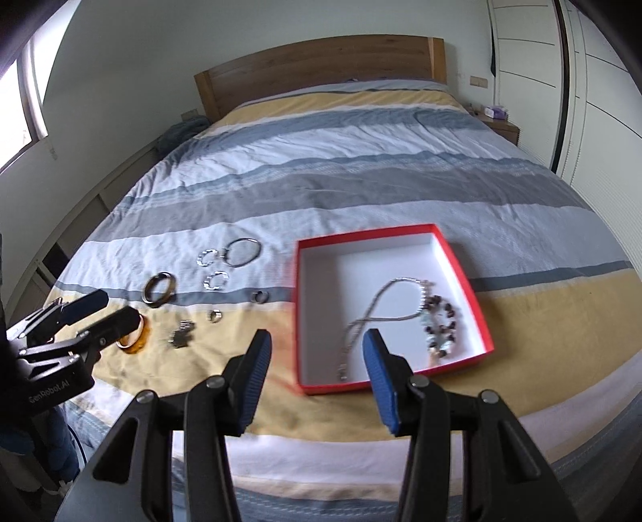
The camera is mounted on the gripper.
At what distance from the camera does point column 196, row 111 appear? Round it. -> 153cm
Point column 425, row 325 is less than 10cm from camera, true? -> nope
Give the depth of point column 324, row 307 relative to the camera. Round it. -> 31cm
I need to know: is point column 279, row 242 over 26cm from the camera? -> yep
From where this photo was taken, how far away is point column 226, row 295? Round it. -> 35cm
